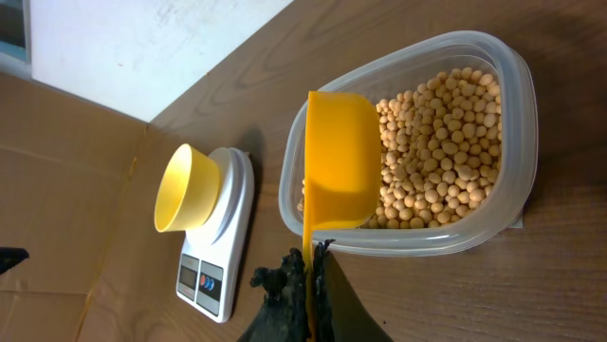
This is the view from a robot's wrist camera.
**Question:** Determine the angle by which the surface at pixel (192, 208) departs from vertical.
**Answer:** 15 deg.

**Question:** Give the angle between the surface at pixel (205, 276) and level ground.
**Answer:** 7 deg.

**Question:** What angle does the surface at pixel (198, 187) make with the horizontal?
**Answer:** 78 deg.

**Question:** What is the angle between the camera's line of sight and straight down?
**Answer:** 53 deg.

